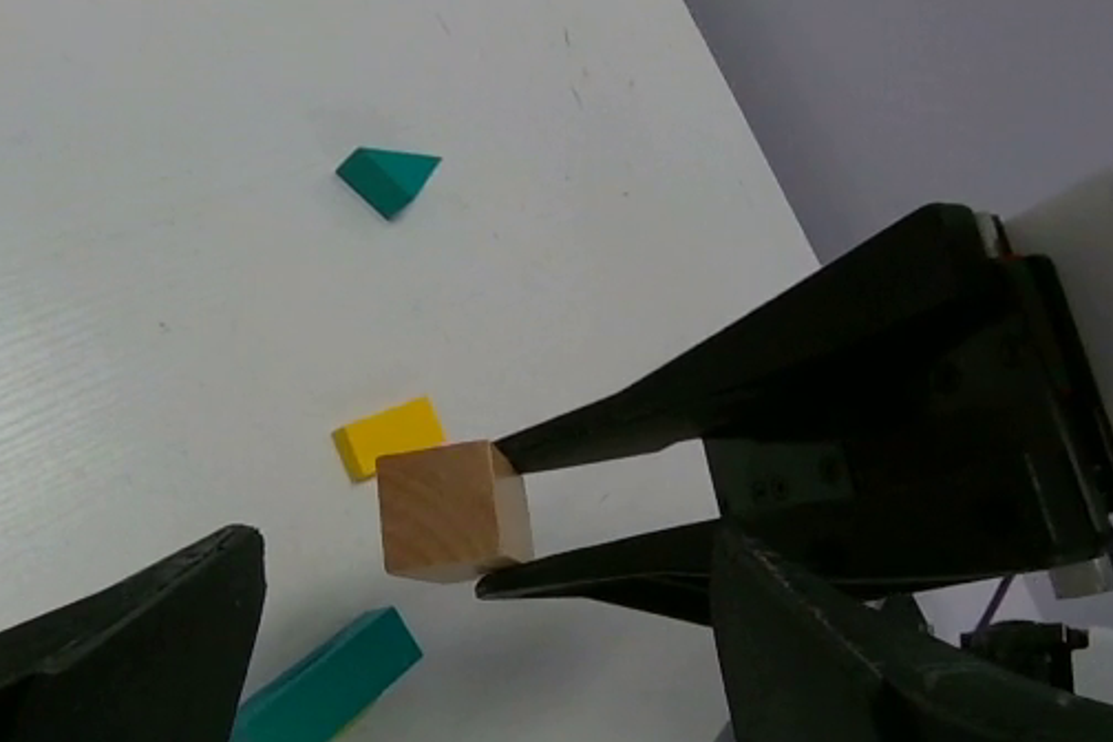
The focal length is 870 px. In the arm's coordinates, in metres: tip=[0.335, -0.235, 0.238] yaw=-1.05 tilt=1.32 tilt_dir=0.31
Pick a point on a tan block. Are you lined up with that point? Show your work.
Tan block: at (453, 509)
Going straight down, the gripper lands at: (111, 664)
Error right in the image ≈ 0.013 m
Error up in the image ≈ 0.016 m
Image right, in the arm's axes = (cos(yaw), sin(yaw)) = (cos(-1.05), sin(-1.05)) = (0.498, -0.867)
Image up, in the arm's axes = (-sin(yaw), cos(yaw)) = (0.867, 0.498)
Move = error right × image right + error up × image up = 0.013 × (0.498, -0.867) + 0.016 × (0.867, 0.498) = (0.020, -0.003) m
Target = tip + move = (0.335, -0.235) + (0.020, -0.003) = (0.355, -0.238) m
Distance to move = √(0.020² + (-0.003)²) = 0.02022 m
Lined up (within 0.02 m)? 0.02022 ≥ 0.02, so no
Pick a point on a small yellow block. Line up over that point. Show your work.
Small yellow block: at (409, 429)
Going straight down, the gripper lands at: (111, 664)
Error right in the image ≈ 0.110 m
Error up in the image ≈ 0.114 m
Image right, in the arm's axes = (cos(yaw), sin(yaw)) = (cos(-1.05), sin(-1.05)) = (0.498, -0.867)
Image up, in the arm's axes = (-sin(yaw), cos(yaw)) = (0.867, 0.498)
Move = error right × image right + error up × image up = 0.110 × (0.498, -0.867) + 0.114 × (0.867, 0.498) = (0.154, -0.039) m
Target = tip + move = (0.335, -0.235) + (0.154, -0.039) = (0.489, -0.274) m
Distance to move = √(0.154² + (-0.039)²) = 0.159 m
Lined up to begin with (within 0.02 m)? 0.159 ≥ 0.02, so no
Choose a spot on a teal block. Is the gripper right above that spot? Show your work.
Teal block: at (336, 683)
Going straight down, the gripper lands at: (111, 664)
Error right in the image ≈ 0.072 m
Error up in the image ≈ -0.005 m
Image right, in the arm's axes = (cos(yaw), sin(yaw)) = (cos(-1.05), sin(-1.05)) = (0.498, -0.867)
Image up, in the arm's axes = (-sin(yaw), cos(yaw)) = (0.867, 0.498)
Move = error right × image right + error up × image up = 0.072 × (0.498, -0.867) + (-0.005) × (0.867, 0.498) = (0.032, -0.065) m
Target = tip + move = (0.335, -0.235) + (0.032, -0.065) = (0.367, -0.300) m
Distance to move = √(0.032² + (-0.065)²) = 0.072 m
Lined up (within 0.02 m)? 0.072 ≥ 0.02, so no
